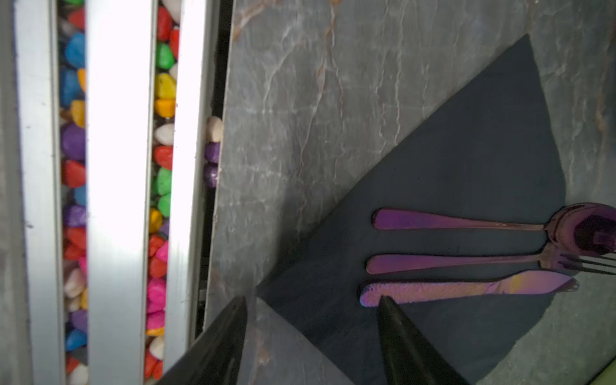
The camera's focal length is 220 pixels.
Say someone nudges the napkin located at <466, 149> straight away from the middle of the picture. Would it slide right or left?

Right.

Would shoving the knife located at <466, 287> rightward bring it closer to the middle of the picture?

No.

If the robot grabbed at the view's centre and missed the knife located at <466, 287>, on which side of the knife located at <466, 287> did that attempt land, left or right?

Left.

